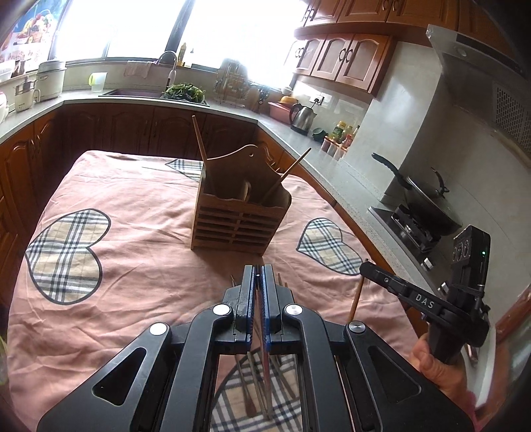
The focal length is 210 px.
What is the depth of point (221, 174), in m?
0.34
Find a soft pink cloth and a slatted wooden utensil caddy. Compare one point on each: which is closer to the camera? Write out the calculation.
Soft pink cloth: pixel (153, 279), depth ≈ 27.2 cm
Slatted wooden utensil caddy: pixel (231, 219), depth ≈ 32.7 cm
Comparison: 27.2 < 32.7
Closer to the camera: soft pink cloth
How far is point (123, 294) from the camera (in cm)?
23.1
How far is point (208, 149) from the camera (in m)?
1.37
